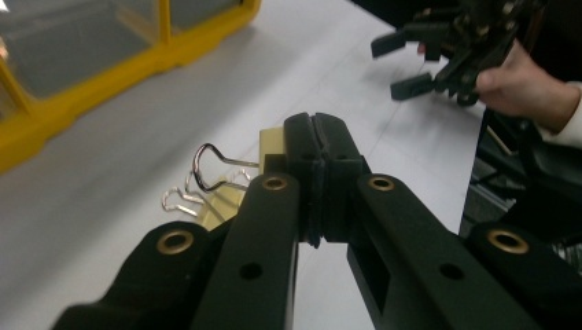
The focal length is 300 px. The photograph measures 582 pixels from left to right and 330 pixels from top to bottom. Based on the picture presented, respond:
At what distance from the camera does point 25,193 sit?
0.189 m

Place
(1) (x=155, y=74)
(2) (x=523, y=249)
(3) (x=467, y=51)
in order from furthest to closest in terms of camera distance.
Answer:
(3) (x=467, y=51)
(1) (x=155, y=74)
(2) (x=523, y=249)

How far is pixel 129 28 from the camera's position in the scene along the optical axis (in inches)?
8.95

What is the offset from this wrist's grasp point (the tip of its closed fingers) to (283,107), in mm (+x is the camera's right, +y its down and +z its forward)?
(-12, -54, 196)

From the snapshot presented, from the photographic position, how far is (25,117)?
0.627ft

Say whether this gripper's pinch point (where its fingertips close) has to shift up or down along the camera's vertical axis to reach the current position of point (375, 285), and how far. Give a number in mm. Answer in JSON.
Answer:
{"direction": "down", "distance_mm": 35}

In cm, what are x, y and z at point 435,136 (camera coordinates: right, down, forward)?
(17.4, -3.4, 35.7)

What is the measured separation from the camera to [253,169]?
251mm

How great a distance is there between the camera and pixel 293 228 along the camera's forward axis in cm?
6.5

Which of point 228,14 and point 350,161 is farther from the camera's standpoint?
point 228,14

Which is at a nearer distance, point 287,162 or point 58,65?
point 287,162

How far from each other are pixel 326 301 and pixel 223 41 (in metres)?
0.282

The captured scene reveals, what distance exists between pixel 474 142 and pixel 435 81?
0.123 m

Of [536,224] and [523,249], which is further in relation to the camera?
[536,224]

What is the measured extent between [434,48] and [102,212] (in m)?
0.372

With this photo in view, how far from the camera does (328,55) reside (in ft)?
1.258

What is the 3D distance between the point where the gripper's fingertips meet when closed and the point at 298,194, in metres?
0.032

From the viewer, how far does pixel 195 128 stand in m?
0.256

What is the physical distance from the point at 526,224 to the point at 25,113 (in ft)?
1.942

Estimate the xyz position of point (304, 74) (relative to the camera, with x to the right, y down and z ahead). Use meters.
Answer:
(0.015, -0.104, 0.345)

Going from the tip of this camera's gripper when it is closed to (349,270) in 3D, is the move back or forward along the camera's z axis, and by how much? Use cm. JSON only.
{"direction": "forward", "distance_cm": 12.0}

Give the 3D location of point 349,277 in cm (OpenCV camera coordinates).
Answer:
(4.4, 8.4, 22.4)

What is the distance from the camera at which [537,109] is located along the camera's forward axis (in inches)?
13.39

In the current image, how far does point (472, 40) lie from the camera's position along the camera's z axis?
0.307 metres

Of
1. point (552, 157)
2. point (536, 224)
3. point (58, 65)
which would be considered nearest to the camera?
point (58, 65)

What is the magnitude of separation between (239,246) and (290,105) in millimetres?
262
